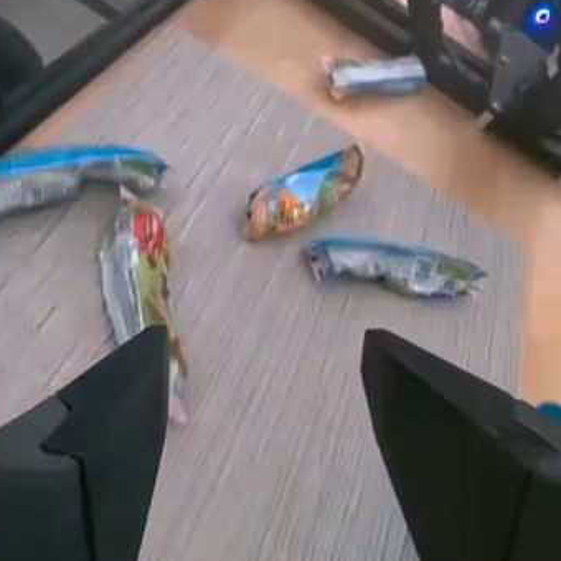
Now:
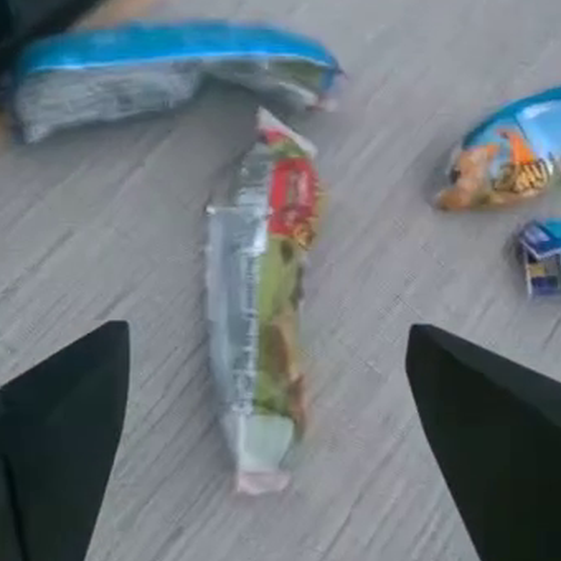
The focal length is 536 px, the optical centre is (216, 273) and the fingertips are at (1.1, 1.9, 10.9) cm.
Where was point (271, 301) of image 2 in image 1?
[147, 289]
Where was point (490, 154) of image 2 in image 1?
[266, 198]
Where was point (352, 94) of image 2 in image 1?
[179, 181]
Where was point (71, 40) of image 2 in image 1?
out of view
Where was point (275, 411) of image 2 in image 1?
[169, 361]
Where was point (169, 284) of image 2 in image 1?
[81, 301]
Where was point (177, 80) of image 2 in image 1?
[67, 176]
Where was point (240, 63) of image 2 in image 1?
[103, 163]
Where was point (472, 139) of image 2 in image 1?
[256, 193]
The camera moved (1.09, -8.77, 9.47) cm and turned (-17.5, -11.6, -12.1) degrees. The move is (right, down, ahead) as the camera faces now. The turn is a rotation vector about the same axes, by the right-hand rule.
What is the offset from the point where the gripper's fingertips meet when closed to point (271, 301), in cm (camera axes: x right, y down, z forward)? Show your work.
Same point in image 1: (147, 289)
Lens distortion: small
Without the rotation = (147, 289) rotated by (17.5, 11.6, 12.1) degrees = (271, 119)
Shift in y = 119 - 301 = -182 px
Pixels from centre = 119 - 273 = -154 px
Depth = (focal length * move down - pixels from centre * move ahead) / shift = (536 * (-8.77) - (-154) * 9.47) / (-182) = (-4700.72 - (-1458.38)) / (-182) = -3242.34 / (-182) = 17.8 cm
Right of the camera = (x - centre x) * depth / focal length = (271 - 216) * 17.8 / 536 = 1.8 cm
Down from the camera = (y - centre y) * depth / focal length = (301 - 273) * 17.8 / 536 = 0.9 cm
Offset = (right, down, depth) - fingertips = (1.8, 0.9, 17.8) - (1.1, 1.9, 10.9) = (0.7, -1.0, 6.9) cm
Would closing now pinch that exact spot? no
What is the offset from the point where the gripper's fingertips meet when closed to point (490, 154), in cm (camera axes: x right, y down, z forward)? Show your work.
Same point in image 1: (266, 198)
Lens distortion: small
Without the rotation = (266, 198) rotated by (17.5, 11.6, 12.1) degrees = (426, 38)
Shift in y = 38 - 154 = -116 px
Pixels from centre = 38 - 273 = -235 px
Depth = (focal length * move down - pixels from centre * move ahead) / shift = (536 * (-8.77) - (-235) * 9.47) / (-116) = (-4700.72 - (-2225.45)) / (-116) = -2475.27 / (-116) = 21.3 cm
Right of the camera = (x - centre x) * depth / focal length = (490 - 216) * 21.3 / 536 = 10.9 cm
Down from the camera = (y - centre y) * depth / focal length = (154 - 273) * 21.3 / 536 = -4.7 cm
Offset = (right, down, depth) - fingertips = (10.9, -4.7, 21.3) - (1.1, 1.9, 10.9) = (9.8, -6.6, 10.4) cm
Would closing now pinch that exact spot? no
